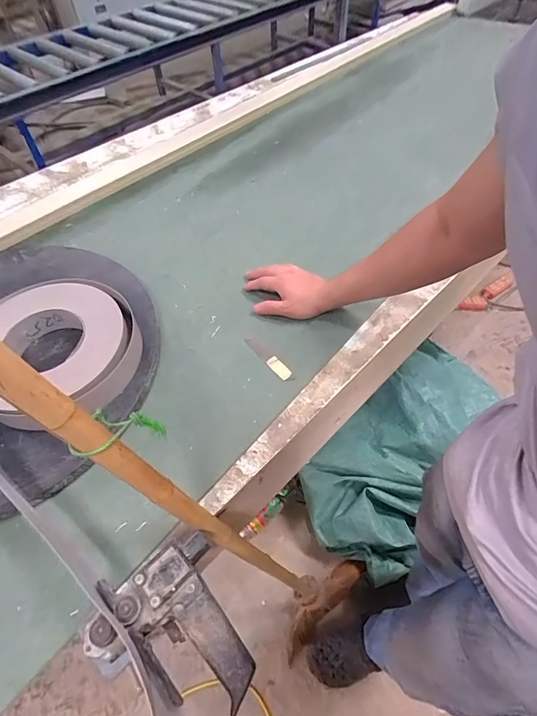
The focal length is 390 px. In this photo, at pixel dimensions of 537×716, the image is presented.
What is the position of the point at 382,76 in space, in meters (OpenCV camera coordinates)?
(0.336, -0.831, 1.148)

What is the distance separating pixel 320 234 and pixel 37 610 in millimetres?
692

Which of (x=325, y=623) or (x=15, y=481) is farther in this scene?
(x=325, y=623)

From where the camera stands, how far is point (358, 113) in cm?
101.5

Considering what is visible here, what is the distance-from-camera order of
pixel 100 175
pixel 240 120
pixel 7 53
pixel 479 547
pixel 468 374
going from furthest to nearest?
1. pixel 7 53
2. pixel 468 374
3. pixel 240 120
4. pixel 100 175
5. pixel 479 547

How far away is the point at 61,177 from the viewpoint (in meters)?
0.898

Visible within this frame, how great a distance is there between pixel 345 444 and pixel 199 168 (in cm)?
83.1

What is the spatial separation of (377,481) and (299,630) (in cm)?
44.1

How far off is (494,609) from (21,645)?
51.7 centimetres

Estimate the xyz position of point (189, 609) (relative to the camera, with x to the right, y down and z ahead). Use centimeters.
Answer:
(-7.9, 25.1, 38.8)

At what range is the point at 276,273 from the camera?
0.638 metres

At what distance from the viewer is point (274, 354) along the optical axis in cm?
59.5

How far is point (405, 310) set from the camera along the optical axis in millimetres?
642

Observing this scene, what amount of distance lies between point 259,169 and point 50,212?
45.0 centimetres

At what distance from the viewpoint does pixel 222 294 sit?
66.8 cm

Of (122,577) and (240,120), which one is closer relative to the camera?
(122,577)

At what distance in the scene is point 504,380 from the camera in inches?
55.57

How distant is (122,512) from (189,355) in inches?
9.26

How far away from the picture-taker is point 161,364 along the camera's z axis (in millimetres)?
575

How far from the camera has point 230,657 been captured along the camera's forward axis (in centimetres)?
36.2

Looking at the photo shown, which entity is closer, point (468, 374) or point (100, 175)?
point (100, 175)

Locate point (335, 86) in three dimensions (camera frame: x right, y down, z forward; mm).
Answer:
(194, -787, 1124)

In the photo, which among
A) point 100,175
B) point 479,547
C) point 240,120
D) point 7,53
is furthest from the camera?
point 7,53
